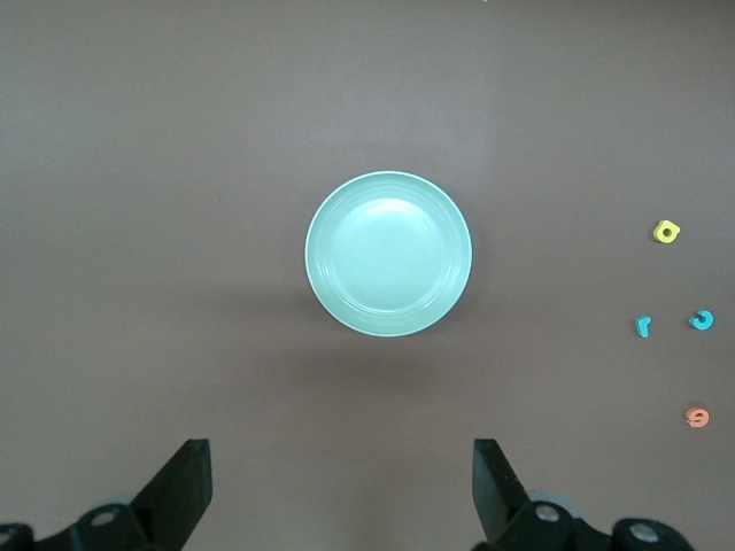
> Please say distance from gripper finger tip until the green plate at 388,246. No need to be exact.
Approximately 40 centimetres
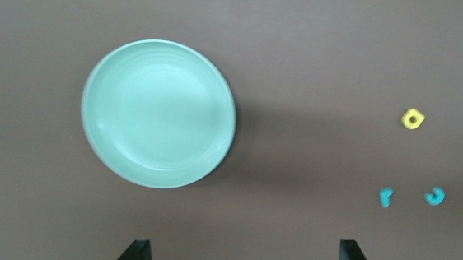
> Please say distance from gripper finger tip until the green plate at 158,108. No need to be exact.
Approximately 31 centimetres
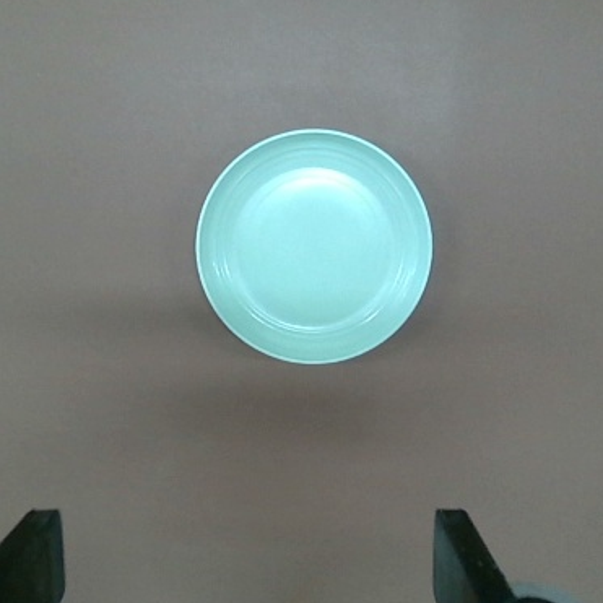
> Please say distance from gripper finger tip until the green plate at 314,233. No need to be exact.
Approximately 40 centimetres
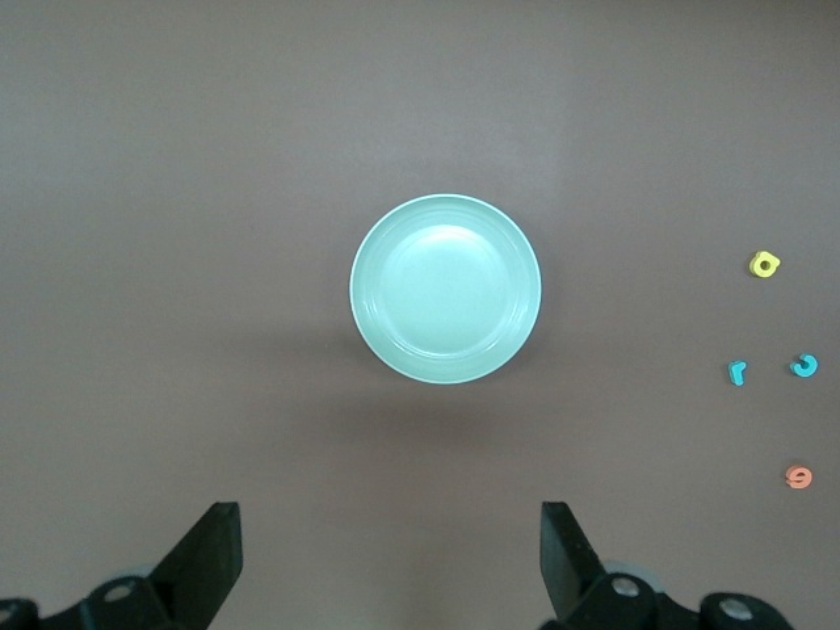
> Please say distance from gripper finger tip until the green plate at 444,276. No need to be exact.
Approximately 40 centimetres
